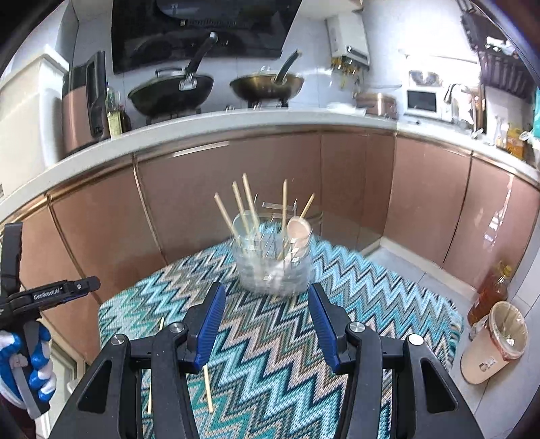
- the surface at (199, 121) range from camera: 41.2 centimeters
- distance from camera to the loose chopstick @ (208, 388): 22.6 centimeters
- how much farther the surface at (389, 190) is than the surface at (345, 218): 14.4 centimeters
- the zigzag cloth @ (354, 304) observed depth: 34.8 centimeters
